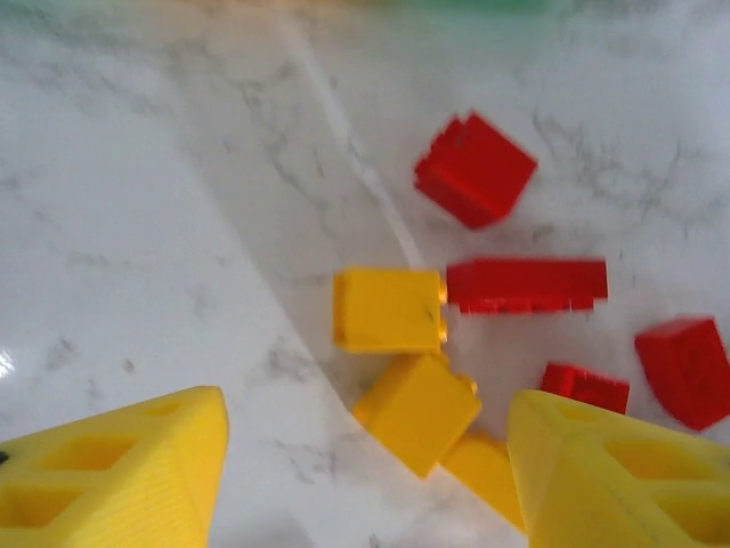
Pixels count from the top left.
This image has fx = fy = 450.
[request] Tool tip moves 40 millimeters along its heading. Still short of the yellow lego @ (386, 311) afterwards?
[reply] yes
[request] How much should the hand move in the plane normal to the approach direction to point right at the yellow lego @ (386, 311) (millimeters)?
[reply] right 6 / down 26
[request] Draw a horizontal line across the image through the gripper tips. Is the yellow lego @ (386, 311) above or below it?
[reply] above
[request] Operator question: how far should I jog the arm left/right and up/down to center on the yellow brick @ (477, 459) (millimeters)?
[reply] right 43 / down 79
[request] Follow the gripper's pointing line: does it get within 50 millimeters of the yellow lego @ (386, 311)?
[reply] yes
